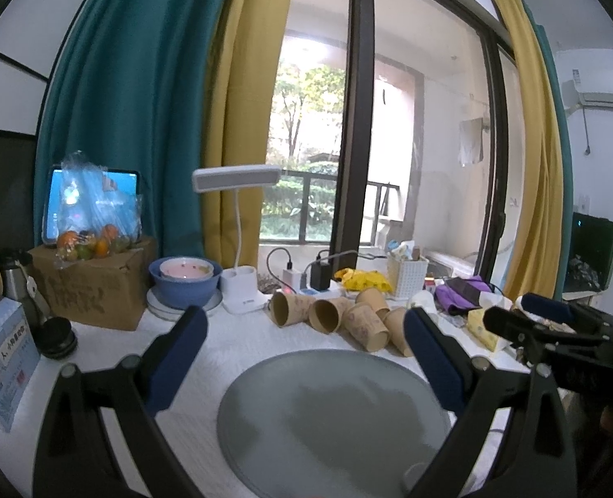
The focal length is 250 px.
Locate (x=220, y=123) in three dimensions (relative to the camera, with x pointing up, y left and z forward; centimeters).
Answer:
(26.2, 18.1, 46.0)

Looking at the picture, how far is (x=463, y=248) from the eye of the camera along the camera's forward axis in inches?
42.96

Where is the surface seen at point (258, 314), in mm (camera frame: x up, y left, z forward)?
(-146, 107, 544)

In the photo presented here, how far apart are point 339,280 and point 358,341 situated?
0.268m

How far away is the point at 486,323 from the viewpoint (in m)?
0.139

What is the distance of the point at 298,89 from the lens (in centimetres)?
65.3

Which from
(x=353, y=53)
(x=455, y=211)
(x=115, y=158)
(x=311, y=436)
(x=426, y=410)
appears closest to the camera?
(x=311, y=436)

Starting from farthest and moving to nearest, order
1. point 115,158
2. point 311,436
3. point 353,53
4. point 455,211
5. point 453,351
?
1. point 455,211
2. point 353,53
3. point 115,158
4. point 311,436
5. point 453,351

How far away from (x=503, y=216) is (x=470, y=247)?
9.70 inches

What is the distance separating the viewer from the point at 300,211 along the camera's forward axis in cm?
80.4

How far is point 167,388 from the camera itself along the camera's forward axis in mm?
70

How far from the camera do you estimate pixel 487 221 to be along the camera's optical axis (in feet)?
3.347

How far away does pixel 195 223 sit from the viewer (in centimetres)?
53.8

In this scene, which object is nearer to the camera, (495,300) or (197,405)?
(197,405)

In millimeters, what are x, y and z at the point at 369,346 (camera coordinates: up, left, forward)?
(-178, -115, 426)

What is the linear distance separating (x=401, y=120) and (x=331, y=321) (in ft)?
2.421

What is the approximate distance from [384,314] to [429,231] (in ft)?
2.106

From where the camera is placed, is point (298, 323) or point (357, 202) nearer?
point (298, 323)

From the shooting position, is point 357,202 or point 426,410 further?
point 357,202

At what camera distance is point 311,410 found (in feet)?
0.951

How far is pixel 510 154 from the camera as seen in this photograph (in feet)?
3.116

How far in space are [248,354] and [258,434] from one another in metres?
0.174

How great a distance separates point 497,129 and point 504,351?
107.1 centimetres
